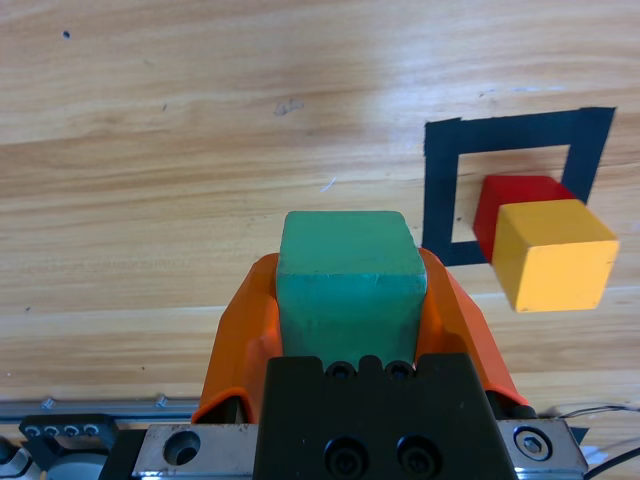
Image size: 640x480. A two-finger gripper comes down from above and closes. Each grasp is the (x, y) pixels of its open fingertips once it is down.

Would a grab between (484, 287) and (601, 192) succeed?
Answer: Yes

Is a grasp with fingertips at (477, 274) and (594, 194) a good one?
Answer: Yes

